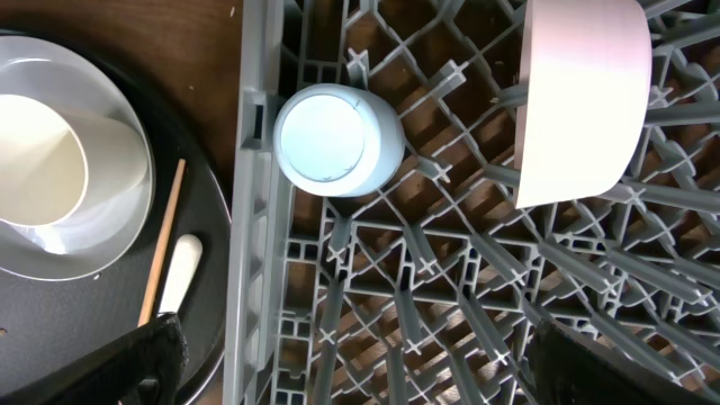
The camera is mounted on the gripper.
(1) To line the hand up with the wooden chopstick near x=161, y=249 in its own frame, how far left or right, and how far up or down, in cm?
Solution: 16.4 cm to the left and 9.1 cm down
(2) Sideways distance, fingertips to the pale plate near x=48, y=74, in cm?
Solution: 24.3 cm to the left
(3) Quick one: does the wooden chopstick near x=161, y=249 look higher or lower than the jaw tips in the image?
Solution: higher
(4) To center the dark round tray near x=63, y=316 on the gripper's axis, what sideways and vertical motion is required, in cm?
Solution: 26.3 cm to the left and 15.6 cm down
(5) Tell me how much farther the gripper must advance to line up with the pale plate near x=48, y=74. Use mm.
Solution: 226 mm
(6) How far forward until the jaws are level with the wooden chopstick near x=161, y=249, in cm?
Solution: 18.7 cm
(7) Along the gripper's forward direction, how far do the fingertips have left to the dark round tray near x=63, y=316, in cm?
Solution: 17.7 cm
